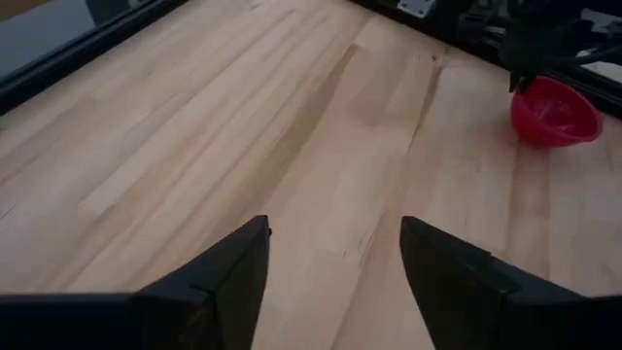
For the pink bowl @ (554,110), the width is 12 centimetres.
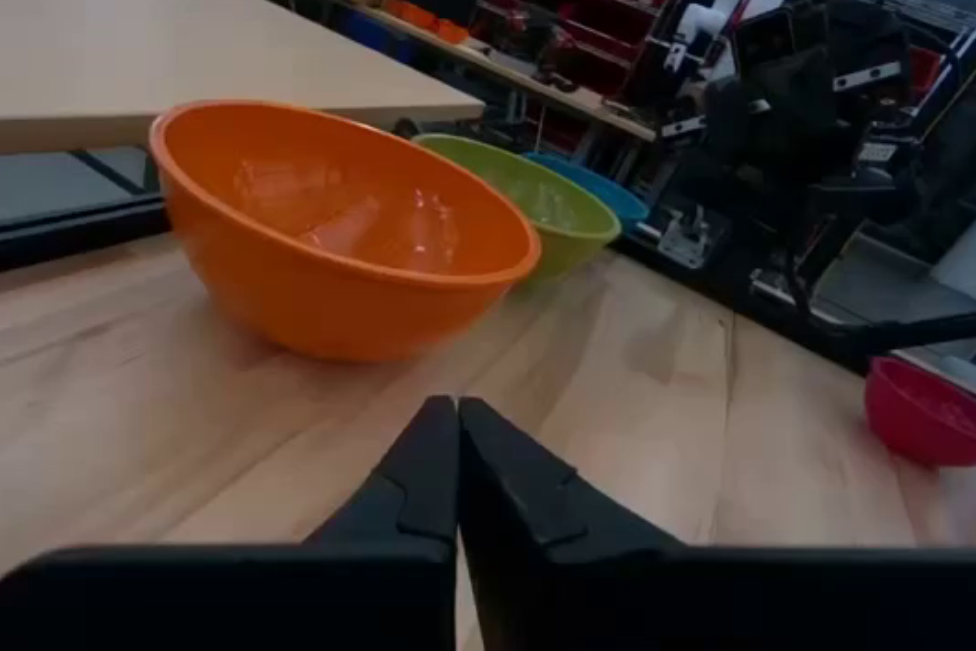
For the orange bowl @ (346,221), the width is 17 centimetres.
